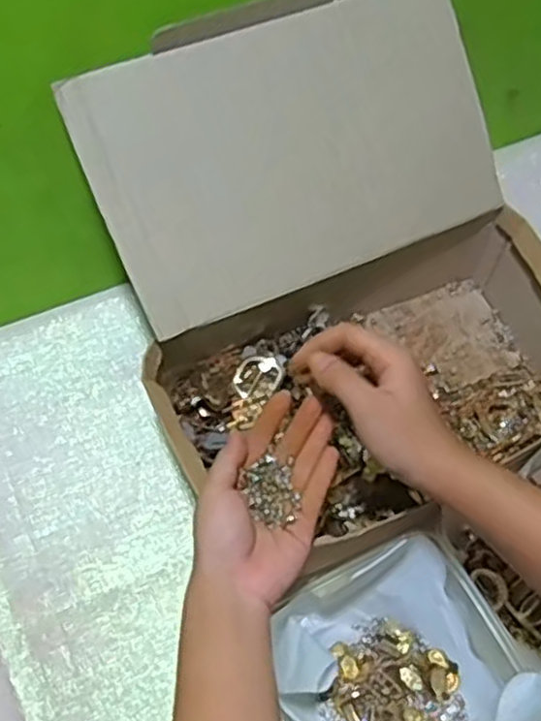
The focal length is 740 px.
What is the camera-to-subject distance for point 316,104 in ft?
1.948

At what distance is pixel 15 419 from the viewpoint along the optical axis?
65.7 centimetres

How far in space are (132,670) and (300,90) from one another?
460mm

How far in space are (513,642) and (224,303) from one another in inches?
13.12

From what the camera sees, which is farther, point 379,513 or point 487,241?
point 487,241

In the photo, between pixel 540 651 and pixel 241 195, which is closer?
pixel 540 651

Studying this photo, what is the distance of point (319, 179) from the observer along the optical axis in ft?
1.975

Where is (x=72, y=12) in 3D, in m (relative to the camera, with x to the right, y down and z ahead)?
(-0.128, -0.226, 0.508)

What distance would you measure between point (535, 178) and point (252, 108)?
1.184 feet

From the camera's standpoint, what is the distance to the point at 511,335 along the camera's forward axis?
68.1 cm

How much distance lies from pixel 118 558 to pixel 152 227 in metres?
0.260

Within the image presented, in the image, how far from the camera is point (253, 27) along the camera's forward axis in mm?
573

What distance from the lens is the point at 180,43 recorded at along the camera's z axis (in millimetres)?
554

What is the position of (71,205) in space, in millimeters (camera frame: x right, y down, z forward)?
(-158, -122, 610)

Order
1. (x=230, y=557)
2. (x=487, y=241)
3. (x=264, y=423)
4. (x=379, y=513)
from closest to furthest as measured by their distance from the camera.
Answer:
(x=230, y=557), (x=264, y=423), (x=379, y=513), (x=487, y=241)

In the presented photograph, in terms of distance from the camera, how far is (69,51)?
1.721ft

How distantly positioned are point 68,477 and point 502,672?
1.239 ft

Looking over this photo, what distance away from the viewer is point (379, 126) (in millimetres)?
607

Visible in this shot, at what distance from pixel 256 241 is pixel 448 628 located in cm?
33.0

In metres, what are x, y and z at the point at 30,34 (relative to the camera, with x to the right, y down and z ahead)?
(-0.154, -0.210, 0.506)

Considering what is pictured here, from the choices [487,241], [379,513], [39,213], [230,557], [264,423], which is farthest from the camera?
[487,241]

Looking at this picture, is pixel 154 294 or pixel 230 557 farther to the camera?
pixel 154 294

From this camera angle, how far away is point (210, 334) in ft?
2.004
